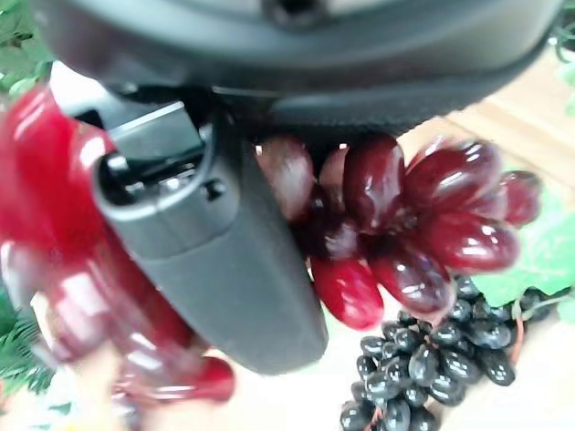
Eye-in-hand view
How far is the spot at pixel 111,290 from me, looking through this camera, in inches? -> 3.0 inches
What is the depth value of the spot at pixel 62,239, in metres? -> 0.074 metres
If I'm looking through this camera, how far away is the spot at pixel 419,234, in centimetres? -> 9.2 centimetres
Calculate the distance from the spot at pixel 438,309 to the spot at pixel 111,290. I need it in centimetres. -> 9.8 centimetres
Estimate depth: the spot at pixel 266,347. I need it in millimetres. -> 84 millimetres
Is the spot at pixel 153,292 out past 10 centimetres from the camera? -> Nope
